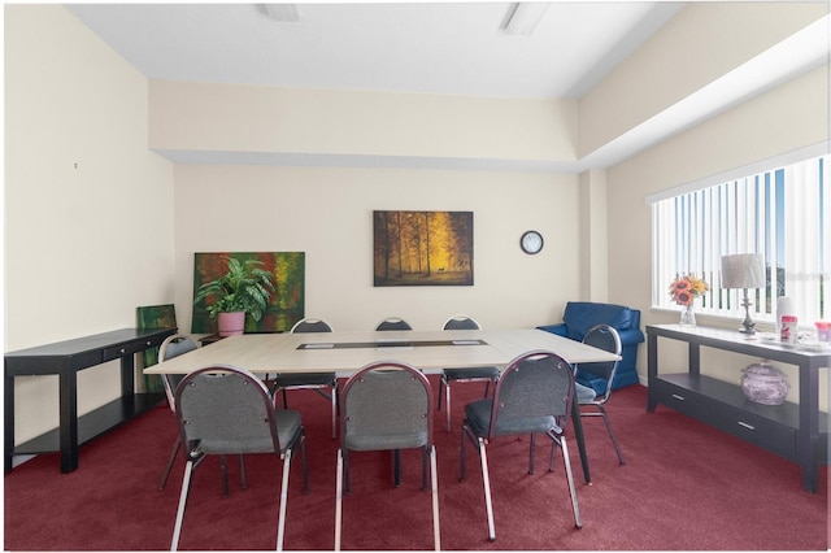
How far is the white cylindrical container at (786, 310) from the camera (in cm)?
270.5
